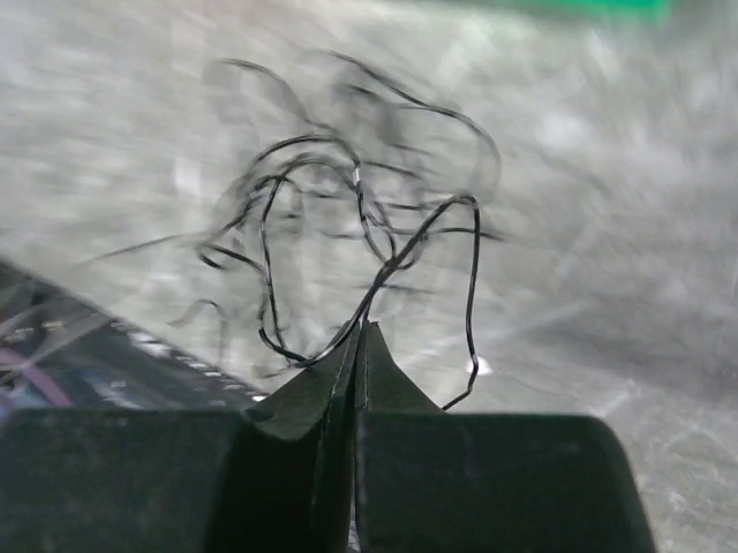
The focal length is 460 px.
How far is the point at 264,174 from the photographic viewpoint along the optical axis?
21.6 centimetres

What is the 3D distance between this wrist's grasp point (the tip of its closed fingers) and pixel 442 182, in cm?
6.9

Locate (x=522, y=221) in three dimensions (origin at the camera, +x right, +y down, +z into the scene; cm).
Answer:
(5.4, -2.0, 17.0)

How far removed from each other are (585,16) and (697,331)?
112 millimetres

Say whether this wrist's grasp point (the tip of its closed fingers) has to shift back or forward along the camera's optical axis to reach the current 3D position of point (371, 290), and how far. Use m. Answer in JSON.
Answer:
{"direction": "forward", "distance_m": 0.061}

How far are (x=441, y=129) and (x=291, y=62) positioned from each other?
0.238 feet

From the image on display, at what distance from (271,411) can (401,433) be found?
0.05 meters

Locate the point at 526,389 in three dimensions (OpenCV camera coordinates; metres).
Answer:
(0.063, 0.049, 0.192)

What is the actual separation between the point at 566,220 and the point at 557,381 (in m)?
0.07

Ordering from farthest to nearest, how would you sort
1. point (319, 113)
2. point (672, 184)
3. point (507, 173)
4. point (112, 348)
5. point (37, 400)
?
1. point (37, 400)
2. point (112, 348)
3. point (319, 113)
4. point (507, 173)
5. point (672, 184)

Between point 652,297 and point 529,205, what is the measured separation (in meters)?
0.05

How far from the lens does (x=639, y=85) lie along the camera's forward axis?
0.14 meters

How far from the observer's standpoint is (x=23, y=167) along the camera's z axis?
30.5 centimetres

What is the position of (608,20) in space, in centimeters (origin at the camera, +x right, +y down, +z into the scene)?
(7.1, -7.9, 13.9)

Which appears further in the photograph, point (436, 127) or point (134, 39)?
point (134, 39)

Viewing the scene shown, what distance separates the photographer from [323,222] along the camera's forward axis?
0.21 meters

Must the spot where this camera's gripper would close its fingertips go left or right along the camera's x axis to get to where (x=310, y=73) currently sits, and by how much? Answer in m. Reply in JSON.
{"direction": "left", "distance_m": 0.023}

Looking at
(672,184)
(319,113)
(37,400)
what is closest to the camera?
(672,184)

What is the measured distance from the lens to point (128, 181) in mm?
262

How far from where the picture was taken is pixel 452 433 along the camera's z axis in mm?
33

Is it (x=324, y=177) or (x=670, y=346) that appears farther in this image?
(x=324, y=177)

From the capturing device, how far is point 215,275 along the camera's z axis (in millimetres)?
255

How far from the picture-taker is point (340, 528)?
0.08m

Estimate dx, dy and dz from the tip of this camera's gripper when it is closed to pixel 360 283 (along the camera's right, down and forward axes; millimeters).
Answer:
(-3, -14, 63)

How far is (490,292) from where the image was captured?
185mm

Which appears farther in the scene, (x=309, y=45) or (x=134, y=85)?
(x=134, y=85)

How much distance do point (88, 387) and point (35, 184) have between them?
0.523 ft
